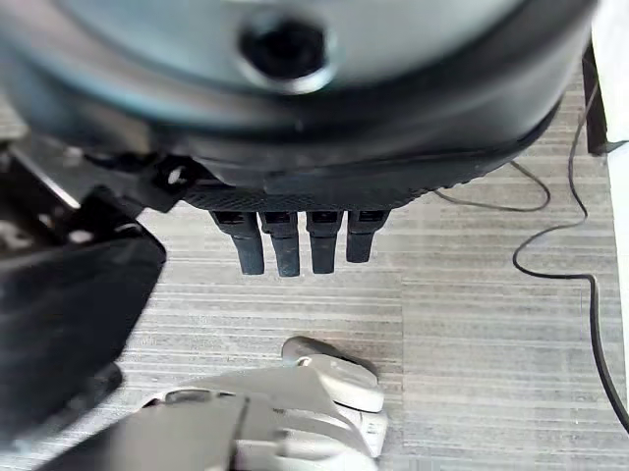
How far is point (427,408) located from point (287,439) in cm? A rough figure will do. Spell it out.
Sixty-five centimetres.
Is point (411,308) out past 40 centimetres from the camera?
Yes.
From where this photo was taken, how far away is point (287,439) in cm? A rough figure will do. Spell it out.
Eleven centimetres.
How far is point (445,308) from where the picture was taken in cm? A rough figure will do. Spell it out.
Sixty-seven centimetres.
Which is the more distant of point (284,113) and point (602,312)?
Point (602,312).
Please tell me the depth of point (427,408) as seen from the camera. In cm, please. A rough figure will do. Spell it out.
Sixty-four centimetres.
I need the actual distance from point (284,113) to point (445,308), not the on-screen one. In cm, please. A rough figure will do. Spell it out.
Seventy-one centimetres.
